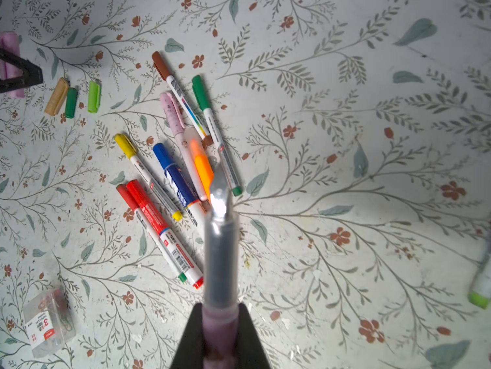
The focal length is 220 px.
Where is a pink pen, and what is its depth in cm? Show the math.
Location: (172, 113)
Edges: (165, 92), (204, 200)
Size in pixels = √((204 - 165)² + (200 - 92)²) = 115 px
True size ≈ 13.4 cm
Distance from the camera = focal length × true size / size in pixels = 220 × 13.4 / 115 = 25.6 cm
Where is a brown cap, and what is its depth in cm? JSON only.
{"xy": [159, 64], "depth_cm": 27.6}
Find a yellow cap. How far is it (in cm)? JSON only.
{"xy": [125, 144], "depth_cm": 28.4}
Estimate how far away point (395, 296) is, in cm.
18.2
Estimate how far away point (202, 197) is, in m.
0.242
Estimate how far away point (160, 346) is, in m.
0.252
